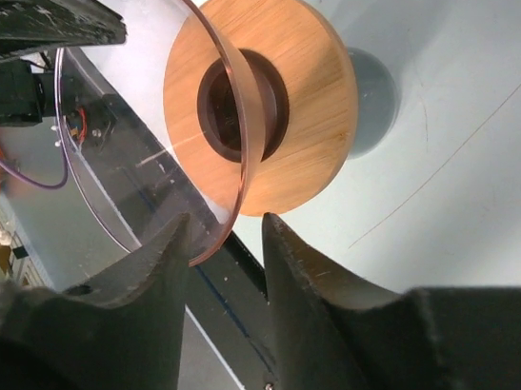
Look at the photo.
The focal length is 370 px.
Along the approach direction, how far is the dripper near [130, 138] past the fingertips? In cm, please. -> About 6.3 cm.
Sideways distance, fingertips to the dripper near [130, 138]? In cm, please. -> 5.2 cm left, roughly.
